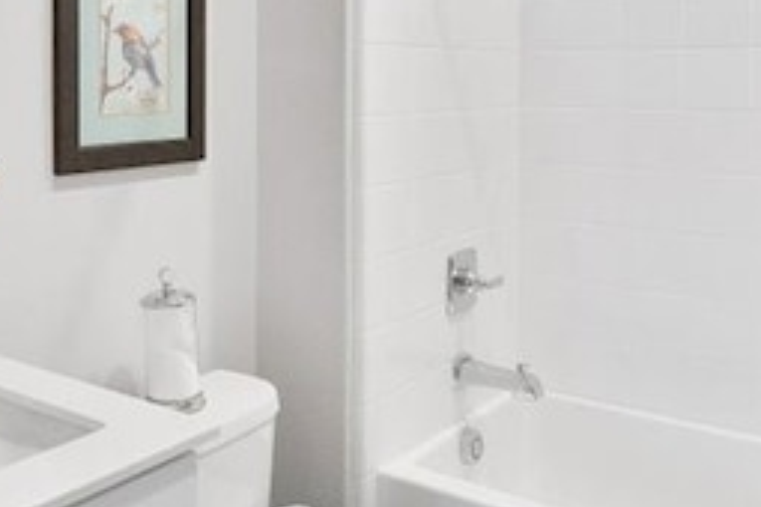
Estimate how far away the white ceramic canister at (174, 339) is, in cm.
177.1
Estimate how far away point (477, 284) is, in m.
2.35
